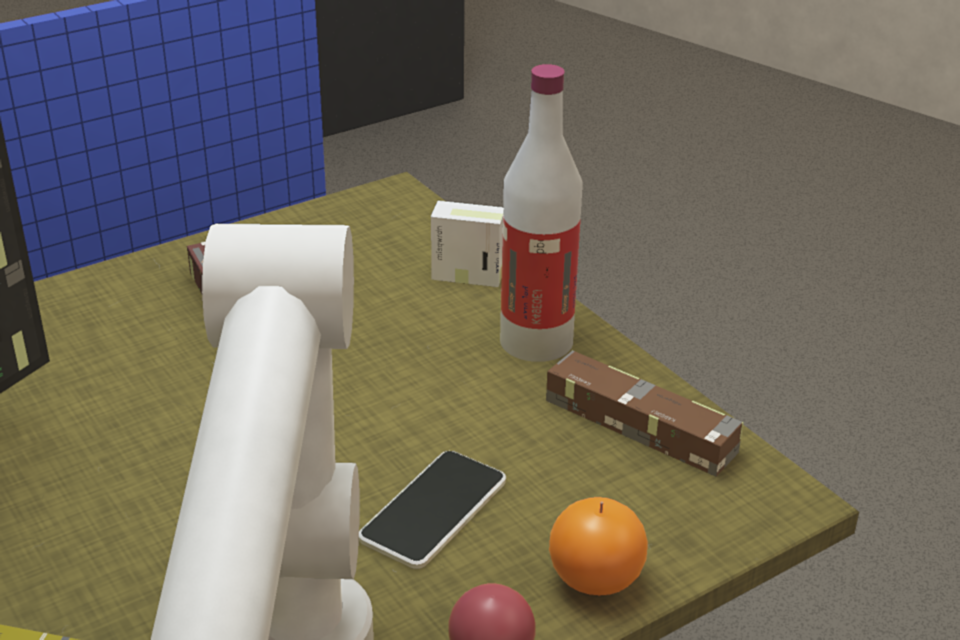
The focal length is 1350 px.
Q1. Give an estimate of the distance between the bottle at pixel (541, 231) and pixel (352, 165).
A1. Approx. 1.83 m

Q2. Give an estimate of the distance between the phone at pixel (432, 509) and pixel (455, 623).
A2. Approx. 0.18 m

Q3. Give an estimate of the distance between the box at pixel (467, 243) and pixel (368, 559).
A3. Approx. 0.44 m

Q4. Give an estimate of the distance between pixel (344, 21) and pixel (447, 464).
A4. Approx. 2.03 m

Q5. Give an estimate of the distance between pixel (118, 152) and pixel (366, 620).
A5. Approx. 0.93 m

